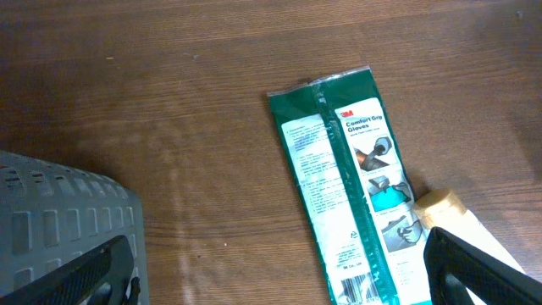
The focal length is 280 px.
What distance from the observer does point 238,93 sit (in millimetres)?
374

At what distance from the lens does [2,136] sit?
39.0 cm

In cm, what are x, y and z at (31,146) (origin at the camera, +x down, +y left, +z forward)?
(-1.0, 34.0, 38.5)

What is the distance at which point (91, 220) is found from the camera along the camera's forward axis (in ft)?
0.784

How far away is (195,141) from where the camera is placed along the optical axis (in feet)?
1.209

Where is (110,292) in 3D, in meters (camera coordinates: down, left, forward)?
(0.043, 0.050, 0.084)

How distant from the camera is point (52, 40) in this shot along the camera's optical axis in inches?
16.04

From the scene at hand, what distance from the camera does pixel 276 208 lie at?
1.143ft

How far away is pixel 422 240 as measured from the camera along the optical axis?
12.48 inches

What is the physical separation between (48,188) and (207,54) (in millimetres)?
257

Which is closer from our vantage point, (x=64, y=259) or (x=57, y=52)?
(x=64, y=259)

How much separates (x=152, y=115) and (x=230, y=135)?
0.375 feet

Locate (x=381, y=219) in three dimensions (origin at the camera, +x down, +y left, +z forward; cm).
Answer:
(7.8, -12.9, 32.3)

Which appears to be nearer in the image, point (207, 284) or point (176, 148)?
point (207, 284)

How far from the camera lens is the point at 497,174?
1.097 feet

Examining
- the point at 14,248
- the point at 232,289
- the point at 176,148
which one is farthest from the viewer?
the point at 176,148

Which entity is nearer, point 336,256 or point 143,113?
point 336,256

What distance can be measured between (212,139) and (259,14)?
0.189 meters

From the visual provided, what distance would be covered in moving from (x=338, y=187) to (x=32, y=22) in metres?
0.512

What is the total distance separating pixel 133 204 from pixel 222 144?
13.1cm

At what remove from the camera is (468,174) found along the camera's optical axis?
13.26 inches

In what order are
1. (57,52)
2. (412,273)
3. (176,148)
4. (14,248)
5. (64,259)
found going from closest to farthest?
(14,248) → (64,259) → (412,273) → (176,148) → (57,52)

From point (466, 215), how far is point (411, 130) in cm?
11.7
